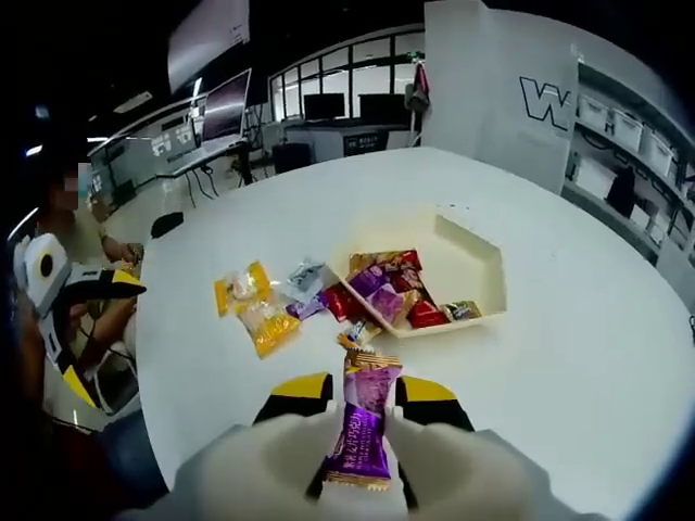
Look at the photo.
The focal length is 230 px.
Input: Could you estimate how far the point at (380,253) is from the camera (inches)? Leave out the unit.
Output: 10.9
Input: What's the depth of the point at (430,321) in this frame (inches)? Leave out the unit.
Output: 8.2
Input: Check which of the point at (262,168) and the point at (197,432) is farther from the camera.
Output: point at (262,168)
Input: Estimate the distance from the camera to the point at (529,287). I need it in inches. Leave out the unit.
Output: 10.1
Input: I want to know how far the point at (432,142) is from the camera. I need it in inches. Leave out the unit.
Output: 86.4
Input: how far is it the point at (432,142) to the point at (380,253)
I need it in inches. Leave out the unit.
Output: 99.1
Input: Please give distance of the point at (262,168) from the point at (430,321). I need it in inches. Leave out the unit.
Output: 159.6
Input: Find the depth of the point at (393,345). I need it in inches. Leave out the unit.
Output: 8.1
